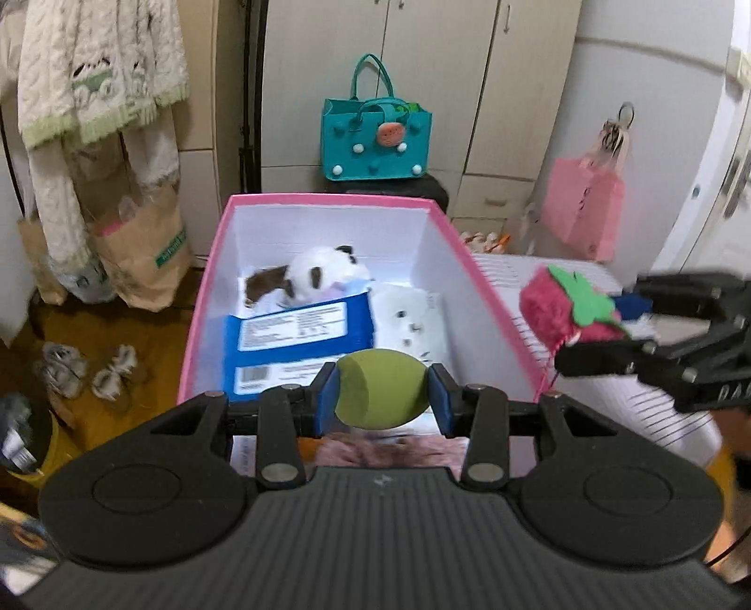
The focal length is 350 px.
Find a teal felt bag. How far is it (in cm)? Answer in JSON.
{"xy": [375, 141], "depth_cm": 87.7}
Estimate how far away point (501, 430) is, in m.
0.08
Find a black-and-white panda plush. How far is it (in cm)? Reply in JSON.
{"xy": [323, 271], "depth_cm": 30.5}
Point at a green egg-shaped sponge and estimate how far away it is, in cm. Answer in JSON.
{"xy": [380, 386], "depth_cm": 14.3}
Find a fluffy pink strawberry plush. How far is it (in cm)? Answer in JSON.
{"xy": [554, 309], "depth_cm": 15.4}
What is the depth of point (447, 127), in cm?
107.2
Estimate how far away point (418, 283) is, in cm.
39.3
